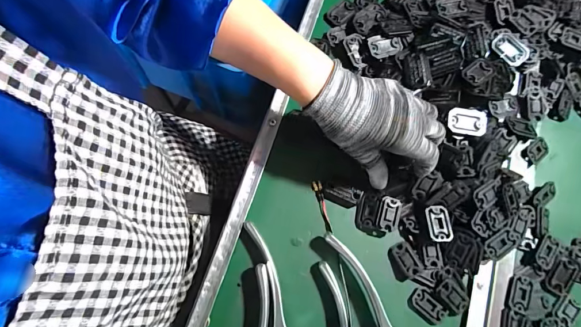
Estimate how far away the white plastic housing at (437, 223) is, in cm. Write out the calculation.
Edges: (435, 205), (442, 242)
Actual size: about 3.9 cm
Size in the image = sqrt((442 - 435)^2 + (242 - 205)^2) = 38 px
Focal length: about 330 px
Depth = focal length * actual size / size in the image = 330 * 3.9 / 38 = 33.9 cm
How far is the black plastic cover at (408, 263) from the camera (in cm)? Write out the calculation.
Edges: (393, 244), (412, 278)
Actual size: about 4.1 cm
Size in the image = sqrt((412 - 393)^2 + (278 - 244)^2) = 39 px
Depth = focal length * actual size / size in the image = 330 * 4.1 / 39 = 34.7 cm
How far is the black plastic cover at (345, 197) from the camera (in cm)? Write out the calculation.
Edges: (322, 187), (359, 201)
Actual size: about 4.3 cm
Size in the image = sqrt((359 - 322)^2 + (201 - 187)^2) = 40 px
Depth = focal length * actual size / size in the image = 330 * 4.3 / 40 = 35.5 cm
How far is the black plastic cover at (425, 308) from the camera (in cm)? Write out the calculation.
Edges: (412, 291), (444, 318)
Actual size: about 4.3 cm
Size in the image = sqrt((444 - 412)^2 + (318 - 291)^2) = 42 px
Depth = focal length * actual size / size in the image = 330 * 4.3 / 42 = 33.8 cm
